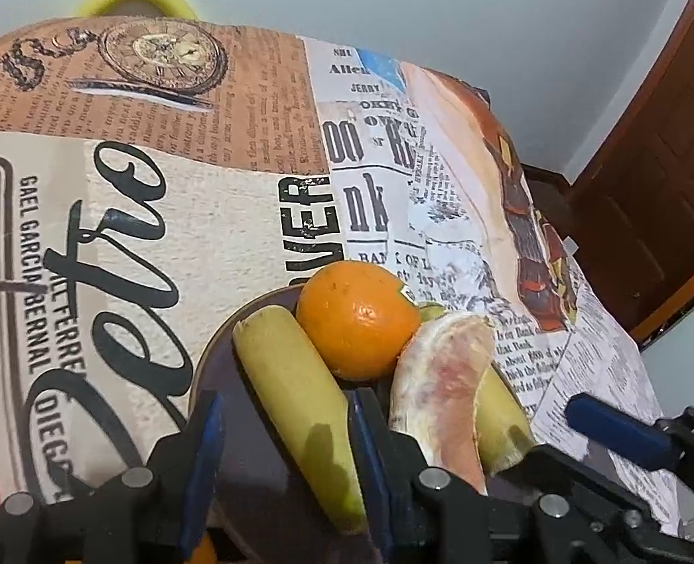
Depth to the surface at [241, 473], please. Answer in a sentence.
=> The distance between the lens and the surface at [241, 473] is 6.0 inches.
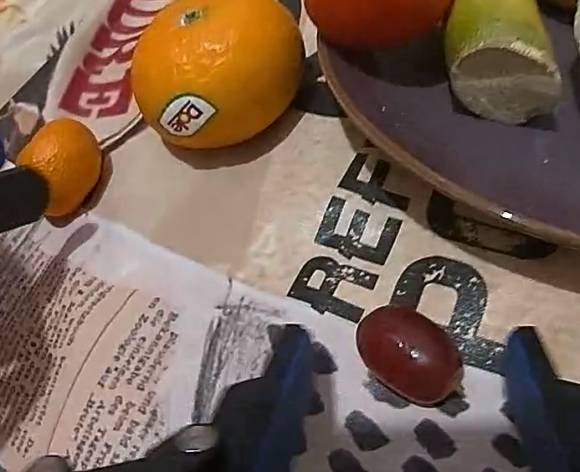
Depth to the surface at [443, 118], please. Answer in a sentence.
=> The distance between the lens and the surface at [443, 118] is 6.0 inches.
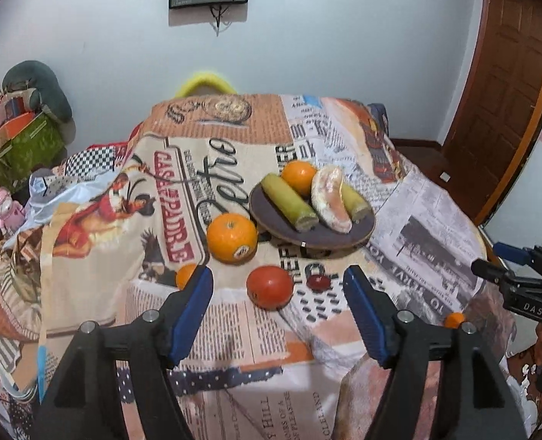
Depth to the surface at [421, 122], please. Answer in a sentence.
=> The distance between the lens and the surface at [421, 122] is 64.4 inches.
